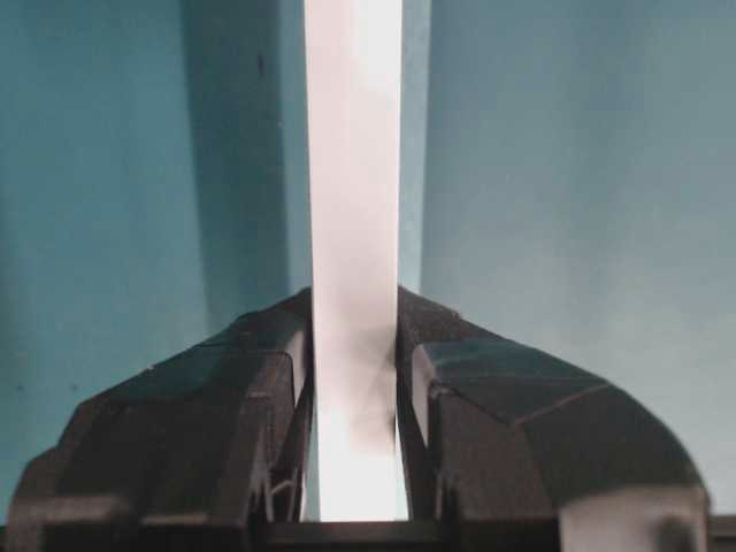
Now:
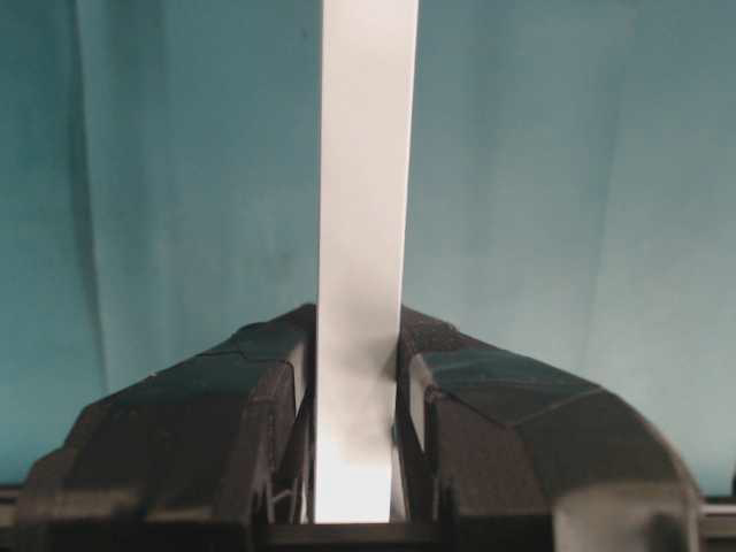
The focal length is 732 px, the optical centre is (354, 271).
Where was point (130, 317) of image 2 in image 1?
out of view
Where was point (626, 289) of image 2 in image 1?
out of view
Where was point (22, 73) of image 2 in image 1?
out of view
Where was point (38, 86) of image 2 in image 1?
out of view
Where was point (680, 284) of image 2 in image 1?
out of view
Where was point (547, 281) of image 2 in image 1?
out of view
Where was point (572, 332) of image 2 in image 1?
out of view
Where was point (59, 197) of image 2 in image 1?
out of view
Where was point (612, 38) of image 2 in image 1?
out of view
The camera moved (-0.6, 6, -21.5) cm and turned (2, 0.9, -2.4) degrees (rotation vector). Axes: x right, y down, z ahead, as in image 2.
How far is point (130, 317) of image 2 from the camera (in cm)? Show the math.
Same point in image 1: out of view, so can't triangulate
Depth ≈ 41.0 cm
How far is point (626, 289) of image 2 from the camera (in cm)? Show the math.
Same point in image 1: out of view, so can't triangulate
Depth ≈ 41.4 cm
